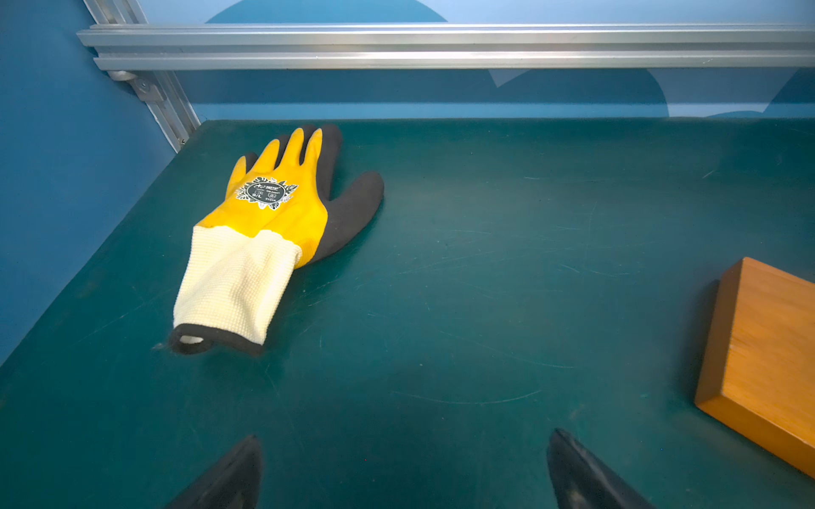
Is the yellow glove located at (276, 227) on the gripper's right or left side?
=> Left
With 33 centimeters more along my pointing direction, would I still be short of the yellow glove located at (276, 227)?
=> Nope
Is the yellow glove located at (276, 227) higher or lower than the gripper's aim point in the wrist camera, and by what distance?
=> Up 3.1 centimeters
